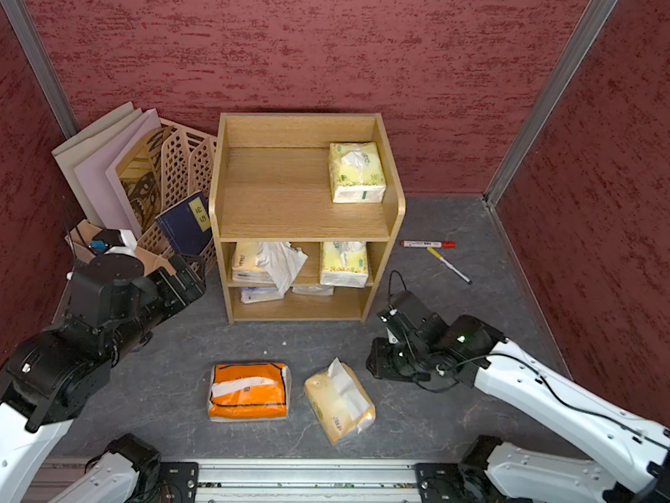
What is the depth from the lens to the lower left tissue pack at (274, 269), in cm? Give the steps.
Actual span ≈ 9.8 cm
Edge pixels: (255, 256), (294, 282)
Span in pixels = √((294 - 255)² + (282 - 256)²) = 47 px
Focal length ≈ 410 px
Depth = focal length · actual span / span in pixels = 410 · 9.8 / 47 = 85.5 cm
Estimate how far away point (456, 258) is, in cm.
109.1
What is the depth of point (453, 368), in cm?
54.0
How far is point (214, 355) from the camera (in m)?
0.915
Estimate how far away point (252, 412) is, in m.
0.787
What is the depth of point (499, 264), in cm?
108.8
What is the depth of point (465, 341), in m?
0.538
